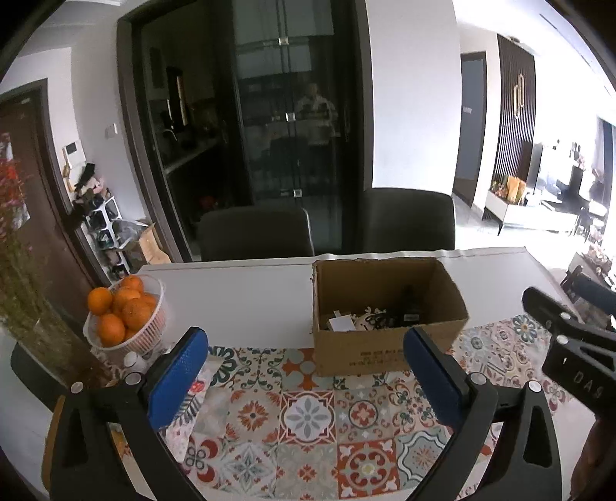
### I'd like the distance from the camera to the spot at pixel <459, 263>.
The spot at pixel <459, 263> appears at a camera distance of 59.9 cm.

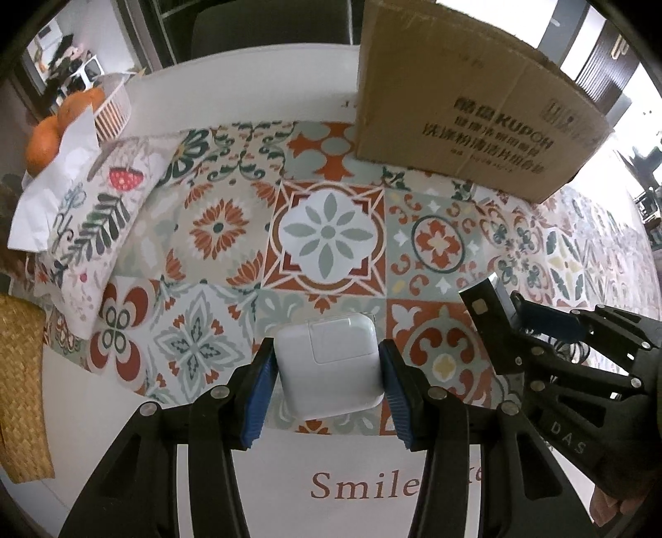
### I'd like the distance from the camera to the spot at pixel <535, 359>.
The spot at pixel <535, 359> appears at a camera distance of 9.5 cm.

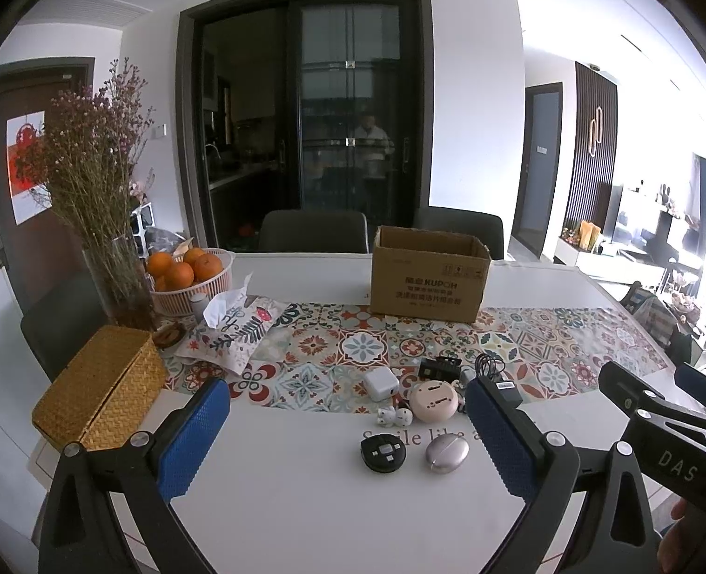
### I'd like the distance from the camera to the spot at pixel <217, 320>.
The spot at pixel <217, 320> appears at a camera distance of 46.3 cm.

